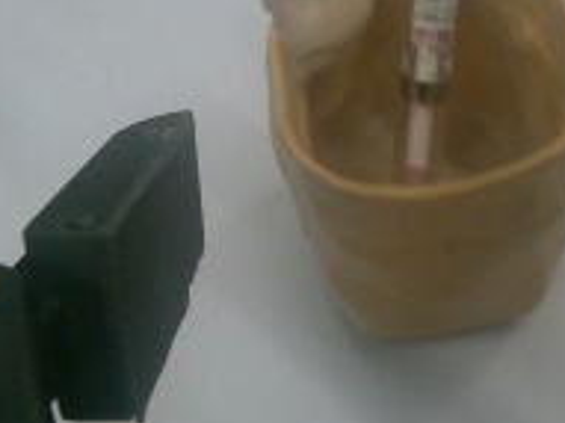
Pixel (217, 54) sits 25.4cm from the camera.
Depth comparison of the cup seen at (439, 205) and pixel (167, 184): the farther is the cup seen at (439, 205).
Between pixel (522, 178) and pixel (137, 323), the lens is nearest to pixel (137, 323).
Comparing pixel (54, 211) with pixel (409, 125), the object at greater depth is pixel (409, 125).
The actual distance between the cup seen at (439, 205) and pixel (137, 323) is close to 5.5cm.
By my estimate, pixel (238, 317) is 18.9cm from the camera.
